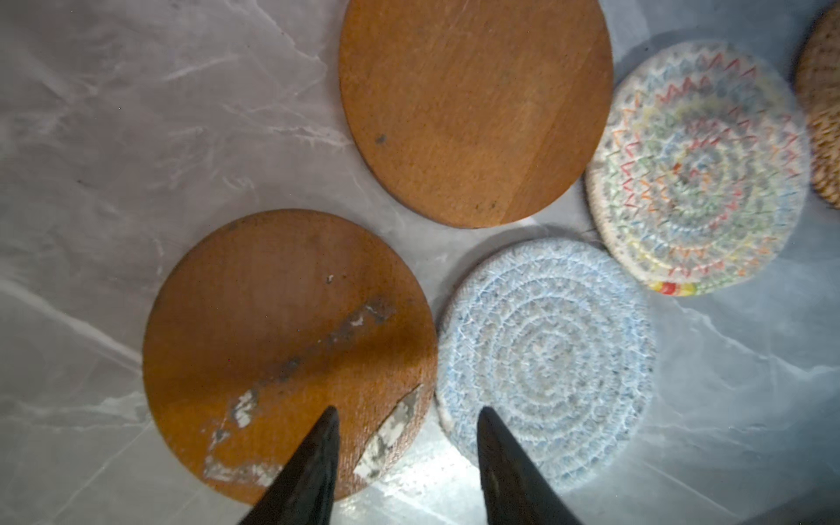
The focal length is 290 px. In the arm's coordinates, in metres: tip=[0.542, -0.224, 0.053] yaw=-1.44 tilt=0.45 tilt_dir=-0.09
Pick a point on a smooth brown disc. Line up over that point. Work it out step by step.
Smooth brown disc: at (290, 327)
Going straight down, the gripper lands at: (400, 391)
Error right in the picture ~ -0.042 m
Error up in the picture ~ 0.026 m
Picture right, in the arm's axes = (cos(yaw), sin(yaw)) = (cos(-1.44), sin(-1.44)) = (0.130, -0.991)
Picture up, in the arm's axes = (-sin(yaw), cos(yaw)) = (0.991, 0.130)
Move = error right * picture right + error up * picture up = -0.042 * (0.130, -0.991) + 0.026 * (0.991, 0.130) = (0.020, 0.045) m
Target = tip + move = (0.542, -0.224) + (0.020, 0.045) = (0.562, -0.179) m
Distance to move = sqrt(0.020**2 + 0.045**2) = 0.049 m
Lined up already (within 0.02 m)? 0.049 >= 0.02, so no
